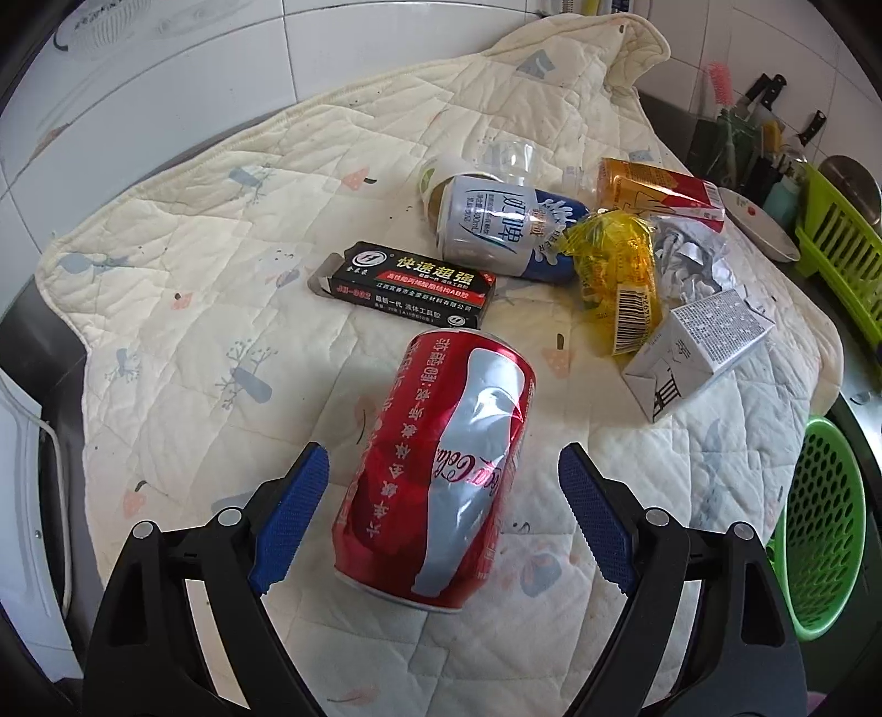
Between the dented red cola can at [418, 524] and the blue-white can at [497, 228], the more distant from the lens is the blue-white can.
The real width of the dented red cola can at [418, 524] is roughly 0.055 m.
